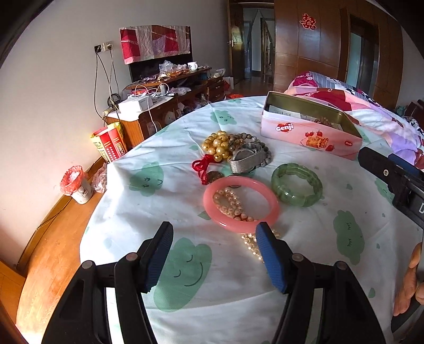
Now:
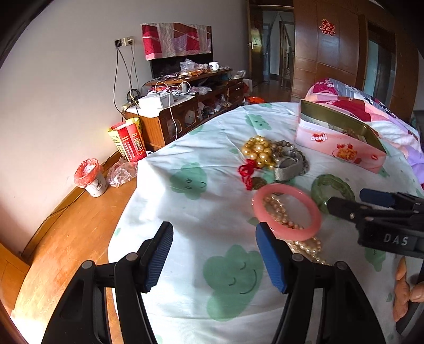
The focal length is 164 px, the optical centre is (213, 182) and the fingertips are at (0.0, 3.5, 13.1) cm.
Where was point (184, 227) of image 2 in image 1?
[136, 222]
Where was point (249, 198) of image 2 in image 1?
[202, 192]
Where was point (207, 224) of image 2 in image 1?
[158, 218]
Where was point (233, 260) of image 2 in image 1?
[181, 253]
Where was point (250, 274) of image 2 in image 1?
[196, 266]
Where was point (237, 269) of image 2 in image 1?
[183, 262]
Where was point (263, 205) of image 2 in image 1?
[215, 198]
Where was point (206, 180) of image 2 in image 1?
[163, 177]
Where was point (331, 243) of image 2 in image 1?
[292, 235]
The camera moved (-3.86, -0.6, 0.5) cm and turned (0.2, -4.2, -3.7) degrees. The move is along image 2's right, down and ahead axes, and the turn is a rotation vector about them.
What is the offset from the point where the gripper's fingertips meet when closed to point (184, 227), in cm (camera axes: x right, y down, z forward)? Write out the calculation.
In image 1: (136, 222)
Lens distortion: too large to triangulate
Estimated depth: about 14.2 cm
Right of the camera: about -2.7 cm
Down from the camera: about 4.1 cm
From the fingertips = (right, down, depth) - fingertips = (-2.7, 4.1, 14.2) - (0.0, 3.5, 13.1) = (-2.7, 0.6, 1.1) cm
If I closed now, would that point be between the fingertips? maybe
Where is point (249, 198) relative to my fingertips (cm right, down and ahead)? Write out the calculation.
In image 1: (202, 192)
Lens distortion: small
Corrected for the turn = (202, 192) rotated by (-0.2, 4.2, 3.7) degrees = (213, 192)
Disparity in x = 213 - 249 = -36 px
Pixels from centre = 213 - 213 = 0 px
Depth = (focal length * move right - pixels from centre * move ahead) / disparity = (164 * (-3.86) - 0 * 0.5) / (-36) = (-633.04 - 0) / (-36) = -633.04 / (-36) = 17.6 cm
Right of the camera = (x - centre x) * depth / focal length = (249 - 213) * 17.6 / 164 = 3.9 cm
Down from the camera = (y - centre y) * depth / focal length = (198 - 182) * 17.6 / 164 = 1.7 cm
From the fingertips = (right, down, depth) - fingertips = (3.9, 1.7, 17.6) - (0.0, 3.5, 13.1) = (3.9, -1.8, 4.5) cm
If I closed now, would that point be between the fingertips? no
